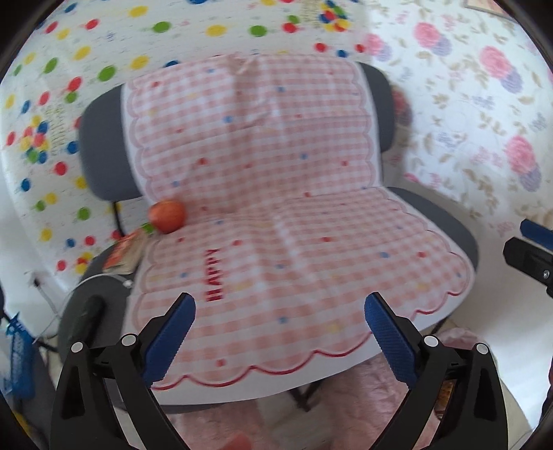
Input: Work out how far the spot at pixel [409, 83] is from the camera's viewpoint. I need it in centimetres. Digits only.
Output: 49.6
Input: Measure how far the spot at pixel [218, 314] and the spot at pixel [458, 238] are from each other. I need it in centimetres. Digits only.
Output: 46.0
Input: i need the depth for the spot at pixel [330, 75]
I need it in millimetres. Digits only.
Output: 390
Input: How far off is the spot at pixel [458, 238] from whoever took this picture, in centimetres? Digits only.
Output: 32.2
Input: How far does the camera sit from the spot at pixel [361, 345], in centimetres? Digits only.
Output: 22.1
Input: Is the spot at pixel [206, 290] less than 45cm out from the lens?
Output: Yep.
